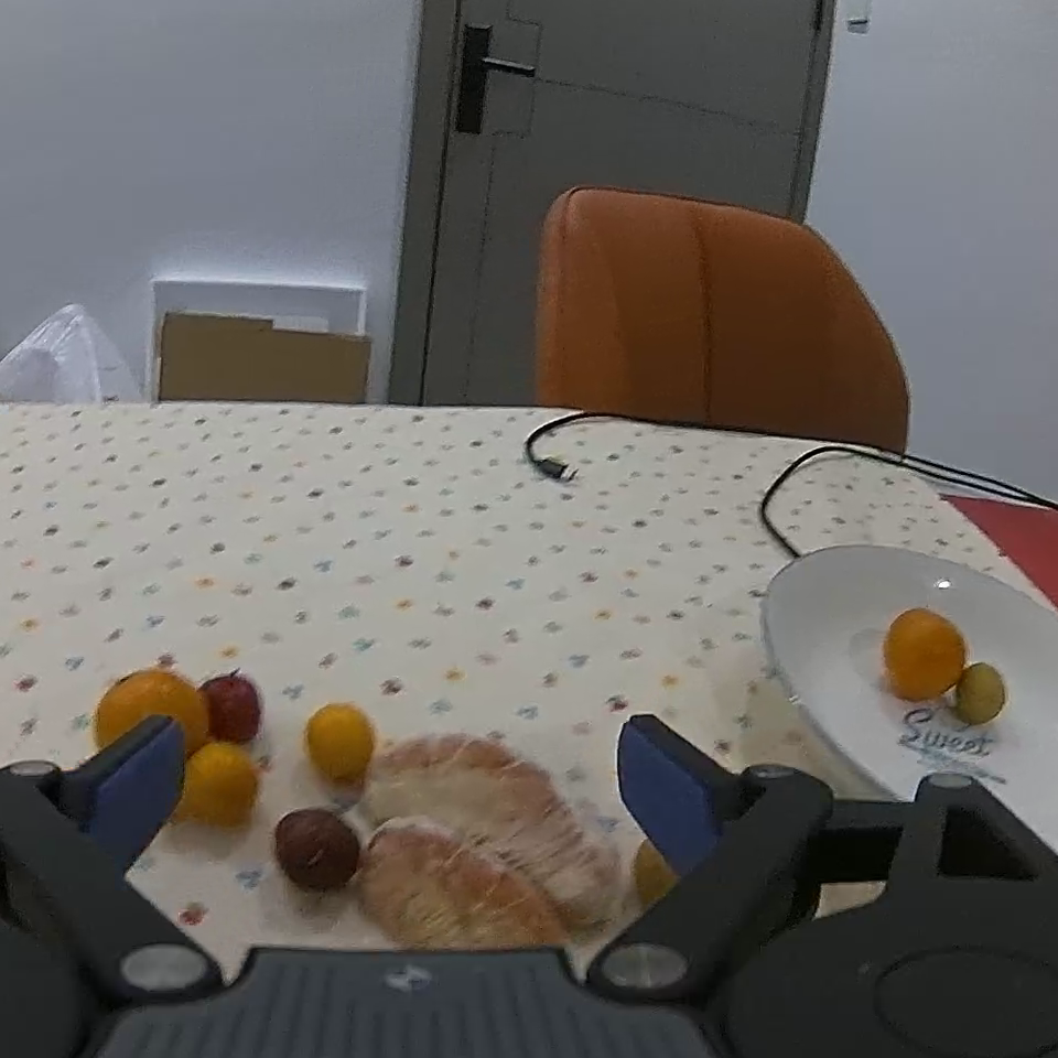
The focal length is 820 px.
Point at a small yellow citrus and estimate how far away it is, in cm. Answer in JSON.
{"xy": [337, 734], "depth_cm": 26.4}
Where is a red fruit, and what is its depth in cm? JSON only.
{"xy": [234, 700], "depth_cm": 27.4}
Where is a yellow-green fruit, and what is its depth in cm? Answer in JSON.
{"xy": [980, 694], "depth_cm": 29.0}
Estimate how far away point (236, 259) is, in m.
1.643
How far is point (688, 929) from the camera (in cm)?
6.5
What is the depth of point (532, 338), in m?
1.745
